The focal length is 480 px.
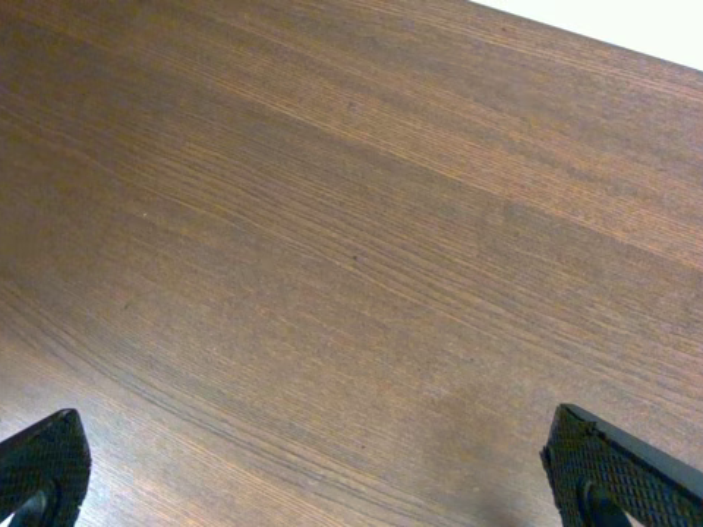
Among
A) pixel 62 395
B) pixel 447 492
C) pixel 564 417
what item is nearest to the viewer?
pixel 564 417

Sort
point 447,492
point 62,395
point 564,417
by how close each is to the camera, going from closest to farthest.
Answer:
1. point 564,417
2. point 447,492
3. point 62,395

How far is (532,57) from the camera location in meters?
0.400

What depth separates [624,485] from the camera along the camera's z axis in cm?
7.5

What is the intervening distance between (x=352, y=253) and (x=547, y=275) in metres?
0.152

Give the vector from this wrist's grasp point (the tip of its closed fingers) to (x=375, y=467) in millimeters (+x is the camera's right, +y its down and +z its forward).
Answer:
(25, 124, 273)

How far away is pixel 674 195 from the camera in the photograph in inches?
14.85

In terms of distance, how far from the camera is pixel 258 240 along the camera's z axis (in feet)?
1.307

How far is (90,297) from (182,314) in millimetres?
88

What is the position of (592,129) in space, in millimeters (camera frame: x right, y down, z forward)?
(191, -107, 389)

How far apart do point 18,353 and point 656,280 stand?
532mm

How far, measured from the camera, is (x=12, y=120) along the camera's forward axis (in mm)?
433

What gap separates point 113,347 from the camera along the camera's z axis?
0.397 m

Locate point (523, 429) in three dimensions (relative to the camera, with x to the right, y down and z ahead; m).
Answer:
(0.129, 0.125, 0.363)

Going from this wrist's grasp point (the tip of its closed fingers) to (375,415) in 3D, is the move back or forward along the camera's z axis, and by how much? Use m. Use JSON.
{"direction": "forward", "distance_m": 0.278}

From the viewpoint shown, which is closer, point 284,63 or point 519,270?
point 519,270

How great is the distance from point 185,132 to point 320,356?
23.1 centimetres

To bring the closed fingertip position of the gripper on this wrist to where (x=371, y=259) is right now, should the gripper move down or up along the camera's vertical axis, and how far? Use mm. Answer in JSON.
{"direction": "up", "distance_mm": 37}

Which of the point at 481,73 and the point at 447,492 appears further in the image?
the point at 481,73

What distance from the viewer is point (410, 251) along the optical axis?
0.388 meters

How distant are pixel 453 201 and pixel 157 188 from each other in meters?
0.255

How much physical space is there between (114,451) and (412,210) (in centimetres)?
32.0

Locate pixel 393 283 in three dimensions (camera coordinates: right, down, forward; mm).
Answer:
(33, 16, 385)

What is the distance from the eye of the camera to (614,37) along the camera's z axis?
15.47 inches

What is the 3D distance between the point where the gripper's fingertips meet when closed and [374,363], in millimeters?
287

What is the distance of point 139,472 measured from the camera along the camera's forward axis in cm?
38.2

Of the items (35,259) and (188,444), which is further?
(35,259)
